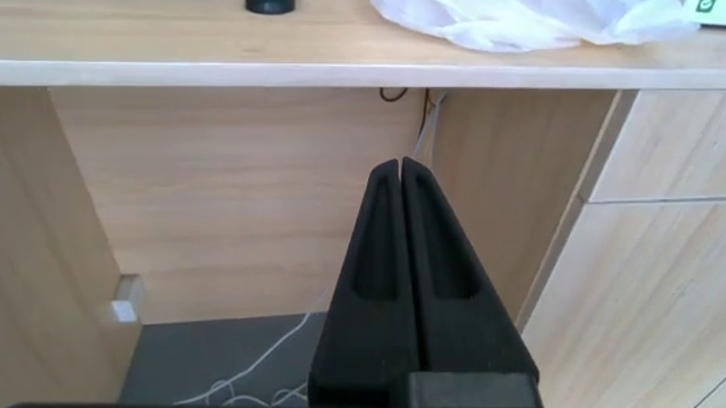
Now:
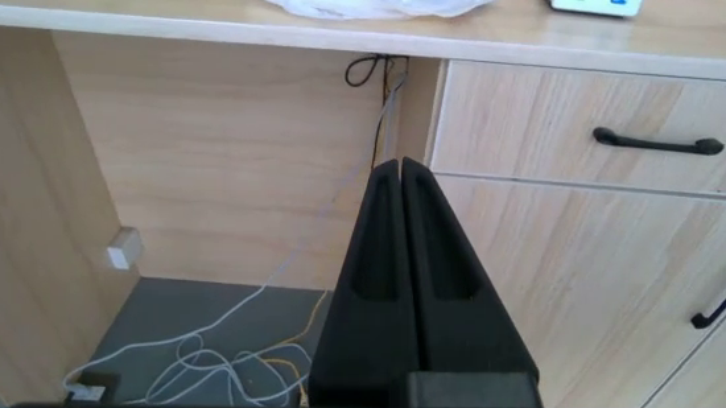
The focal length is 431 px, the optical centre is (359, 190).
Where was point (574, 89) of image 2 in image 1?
out of view
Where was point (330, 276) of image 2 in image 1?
hidden
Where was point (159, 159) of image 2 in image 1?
[174, 199]
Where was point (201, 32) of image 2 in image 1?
[378, 76]
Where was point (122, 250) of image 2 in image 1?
[128, 302]
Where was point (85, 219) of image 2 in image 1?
[93, 278]
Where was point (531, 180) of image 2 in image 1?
[679, 200]
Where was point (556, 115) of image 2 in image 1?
[723, 135]
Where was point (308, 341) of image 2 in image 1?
hidden
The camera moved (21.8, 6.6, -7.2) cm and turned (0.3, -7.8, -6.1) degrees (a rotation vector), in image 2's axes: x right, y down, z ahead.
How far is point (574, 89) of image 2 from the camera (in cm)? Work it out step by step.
In image 1: out of view, so can't triangulate
Depth by eye ≈ 41.5 cm
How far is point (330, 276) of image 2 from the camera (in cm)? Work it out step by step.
In image 1: hidden, so can't triangulate
Depth by eye ≈ 128.1 cm
